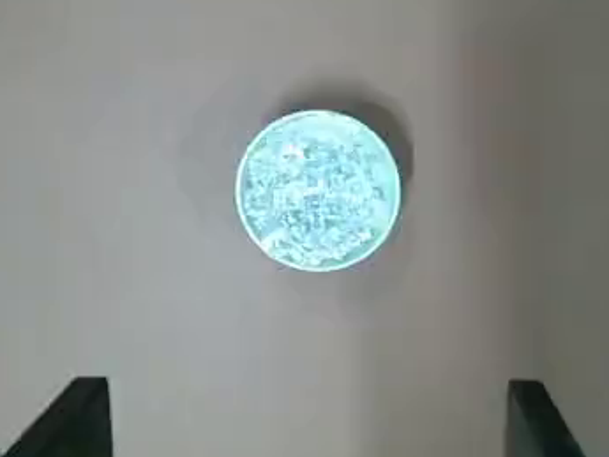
So how far away from us is the surface at [548, 316] in this picture? A rough figure will do.
Answer:
63 centimetres
Is the gap between the camera and the surface at [329, 152] smaller than 28 centimetres?
Answer:
No
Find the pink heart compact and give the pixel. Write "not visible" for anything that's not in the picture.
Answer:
not visible
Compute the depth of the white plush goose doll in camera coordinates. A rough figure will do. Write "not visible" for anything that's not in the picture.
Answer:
not visible
